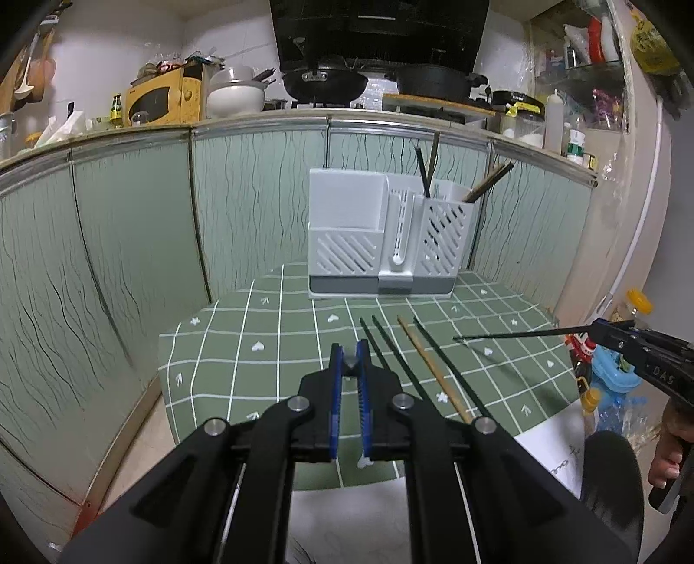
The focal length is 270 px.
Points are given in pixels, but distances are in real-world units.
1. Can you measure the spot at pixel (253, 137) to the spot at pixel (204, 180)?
~8.7 in.
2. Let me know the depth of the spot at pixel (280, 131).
~24.9 in.
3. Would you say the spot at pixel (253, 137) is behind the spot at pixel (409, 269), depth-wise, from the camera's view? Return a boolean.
True
